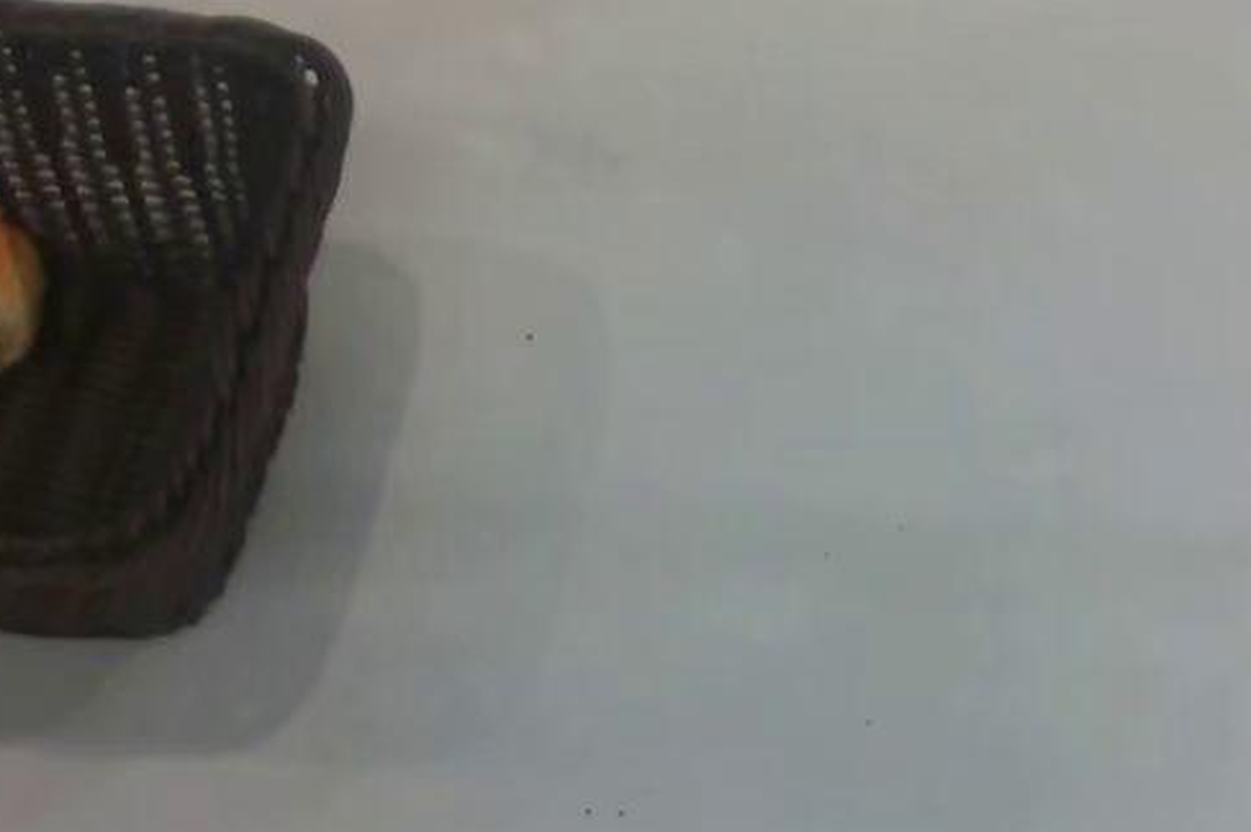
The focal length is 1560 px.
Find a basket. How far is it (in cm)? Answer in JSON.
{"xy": [142, 394], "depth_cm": 50.8}
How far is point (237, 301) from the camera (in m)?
0.41
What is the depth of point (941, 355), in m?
0.54
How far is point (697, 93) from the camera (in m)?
0.60
